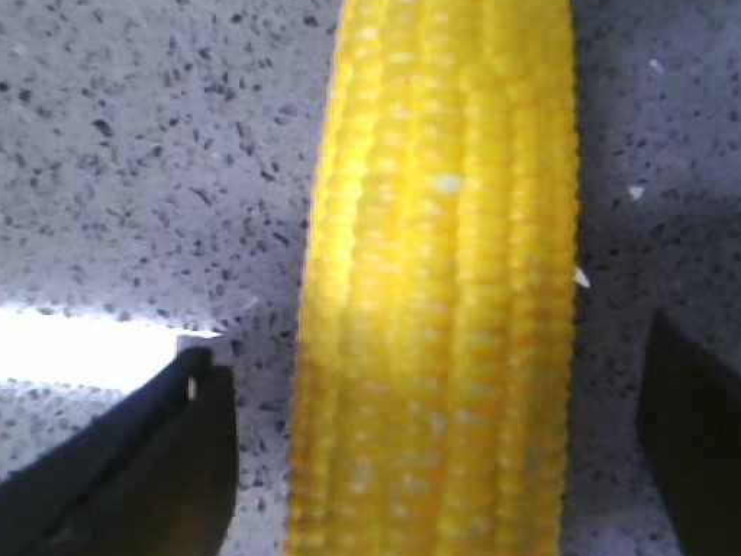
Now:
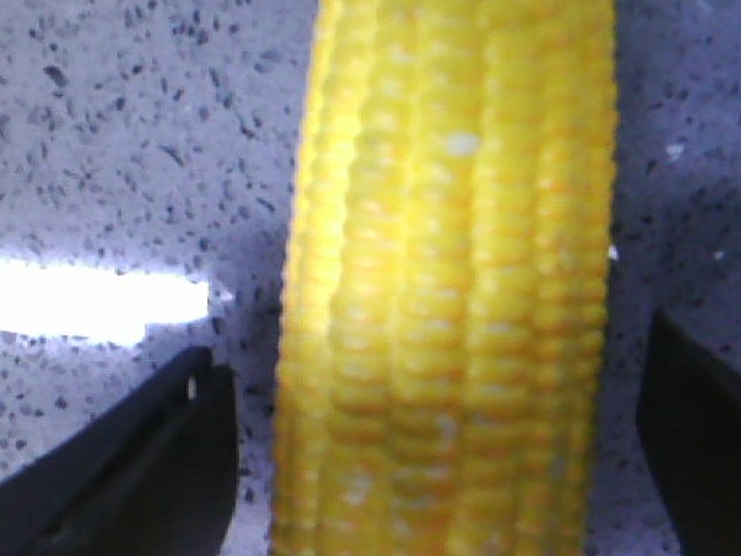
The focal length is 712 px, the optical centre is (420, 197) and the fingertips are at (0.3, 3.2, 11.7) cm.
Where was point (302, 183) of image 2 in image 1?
[316, 217]
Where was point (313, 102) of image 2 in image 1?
[327, 149]
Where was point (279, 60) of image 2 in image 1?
[295, 114]
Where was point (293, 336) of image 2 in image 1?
[307, 347]
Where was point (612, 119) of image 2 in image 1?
[574, 164]
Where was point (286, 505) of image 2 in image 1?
[298, 499]
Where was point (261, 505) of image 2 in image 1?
[272, 513]
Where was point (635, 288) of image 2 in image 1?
[605, 313]
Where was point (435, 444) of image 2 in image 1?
[427, 437]
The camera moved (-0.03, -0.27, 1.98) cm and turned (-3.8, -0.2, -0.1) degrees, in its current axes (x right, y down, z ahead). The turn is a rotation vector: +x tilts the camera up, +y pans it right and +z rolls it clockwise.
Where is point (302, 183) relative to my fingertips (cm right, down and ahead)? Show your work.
Match in image 1: (316, 217)
Lens distortion: small
Corrected for the turn = (316, 217) rotated by (3.8, 0.2, 0.1) degrees = (319, 170)
Disparity in x = 319 - 302 = 17 px
Pixels from centre = 319 - 420 = -101 px
Depth = (focal length * move right - pixels from centre * move ahead) / disparity = (712 * (-0.03) - (-101) * 1.98) / 17 = (-21.36 - (-199.98)) / 17 = 178.62 / 17 = 10.5 cm
Right of the camera = (x - centre x) * depth / focal length = (302 - 420) * 10.5 / 712 = -1.7 cm
Down from the camera = (y - centre y) * depth / focal length = (183 - 197) * 10.5 / 712 = -0.2 cm
From the fingertips = (right, down, depth) - fingertips = (-1.7, -0.2, 10.5) - (0.3, 3.2, 11.7) = (-2.0, -3.4, -1.2) cm
Between the fingers? no
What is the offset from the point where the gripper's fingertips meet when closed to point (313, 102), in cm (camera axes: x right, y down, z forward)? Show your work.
Match in image 1: (327, 149)
Lens distortion: small
Corrected for the turn = (327, 149) rotated by (3.8, 0.2, 0.1) degrees = (329, 101)
Disparity in x = 329 - 313 = 16 px
Pixels from centre = 329 - 420 = -91 px
Depth = (focal length * move right - pixels from centre * move ahead) / disparity = (712 * (-0.03) - (-91) * 1.98) / 16 = (-21.36 - (-180.18)) / 16 = 158.82 / 16 = 9.9 cm
Right of the camera = (x - centre x) * depth / focal length = (313 - 420) * 9.9 / 712 = -1.5 cm
Down from the camera = (y - centre y) * depth / focal length = (102 - 197) * 9.9 / 712 = -1.3 cm
From the fingertips = (right, down, depth) - fingertips = (-1.5, -1.3, 9.9) - (0.3, 3.2, 11.7) = (-1.8, -4.5, -1.8) cm
Between the fingers? no
